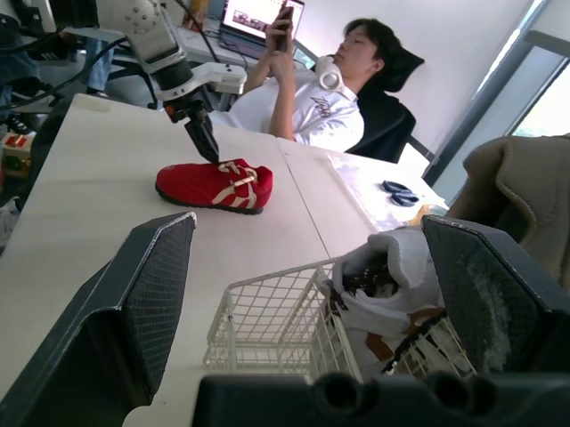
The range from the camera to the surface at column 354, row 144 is 40.8 inches.
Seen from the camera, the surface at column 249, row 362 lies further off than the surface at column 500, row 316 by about 10.5 inches.
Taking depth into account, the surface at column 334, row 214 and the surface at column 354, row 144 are 19.1 inches apart.
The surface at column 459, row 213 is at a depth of 9.3 inches.
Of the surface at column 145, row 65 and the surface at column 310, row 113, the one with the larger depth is the surface at column 310, row 113.
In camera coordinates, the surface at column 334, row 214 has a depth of 24.2 inches.
